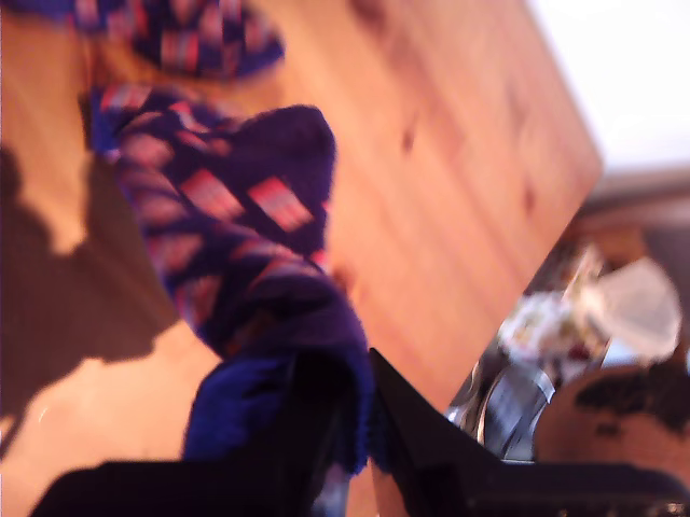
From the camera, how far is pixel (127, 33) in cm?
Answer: About 29.3 centimetres.
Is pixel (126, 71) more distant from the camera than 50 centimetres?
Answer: No.
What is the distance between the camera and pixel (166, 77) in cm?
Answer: About 31.7 centimetres.
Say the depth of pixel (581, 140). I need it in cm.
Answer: About 59.7 centimetres.
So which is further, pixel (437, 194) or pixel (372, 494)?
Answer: Pixel (437, 194).
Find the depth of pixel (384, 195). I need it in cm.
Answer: About 41.6 centimetres.
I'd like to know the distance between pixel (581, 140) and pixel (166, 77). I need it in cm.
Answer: About 48.7 centimetres.
